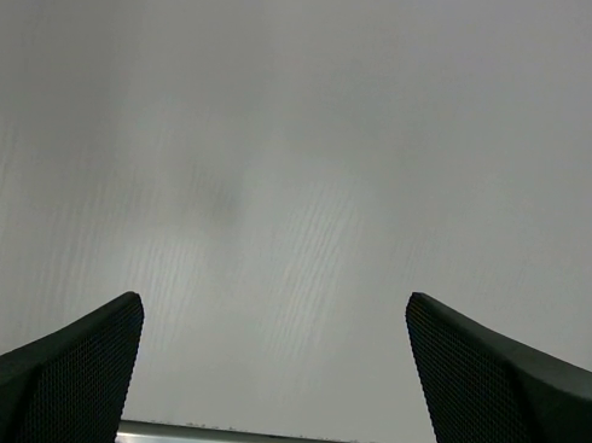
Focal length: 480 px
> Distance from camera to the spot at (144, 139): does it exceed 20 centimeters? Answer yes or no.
Yes.
